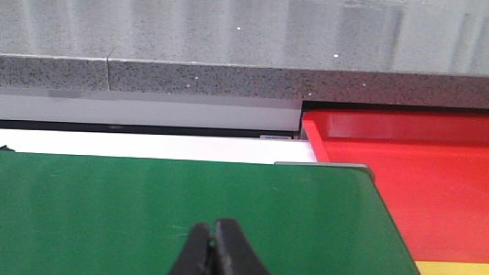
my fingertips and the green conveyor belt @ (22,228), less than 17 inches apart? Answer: Yep.
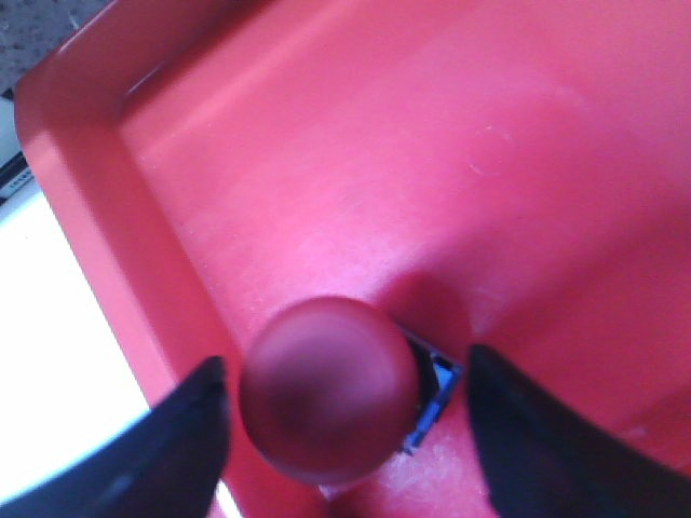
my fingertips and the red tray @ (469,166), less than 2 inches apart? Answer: Nope.
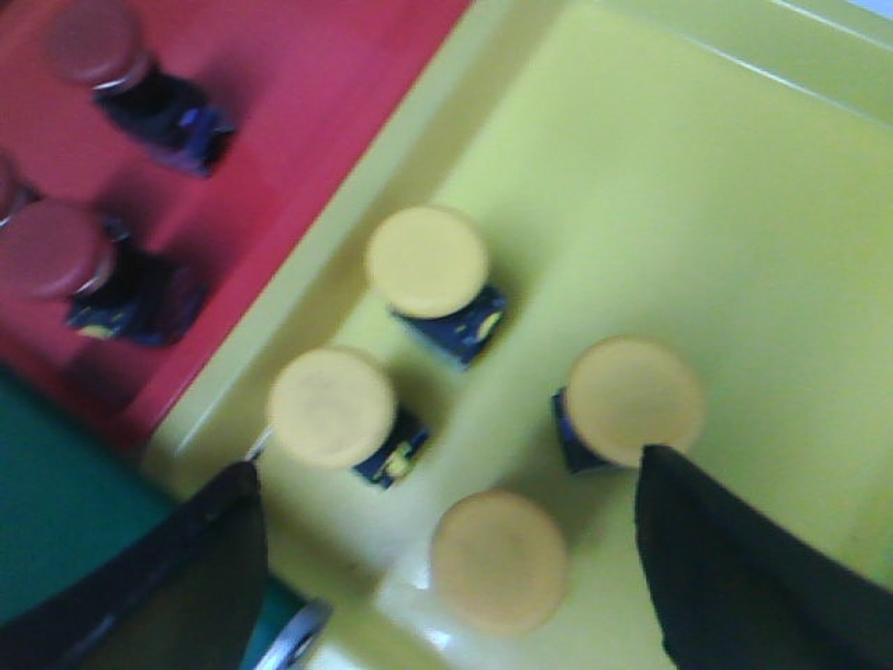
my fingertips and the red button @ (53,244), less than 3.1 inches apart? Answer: Nope.
